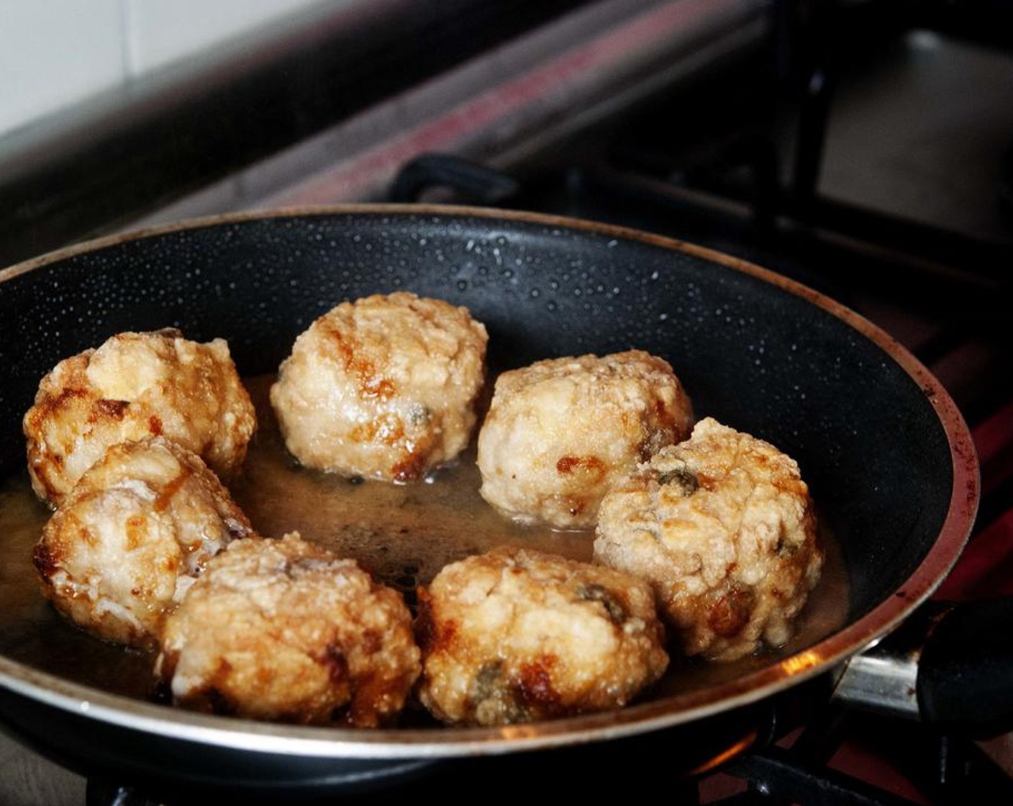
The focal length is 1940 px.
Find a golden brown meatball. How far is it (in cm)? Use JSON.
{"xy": [291, 639], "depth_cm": 45.2}
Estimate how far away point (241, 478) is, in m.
0.569
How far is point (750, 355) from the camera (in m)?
0.603
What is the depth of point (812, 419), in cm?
58.6
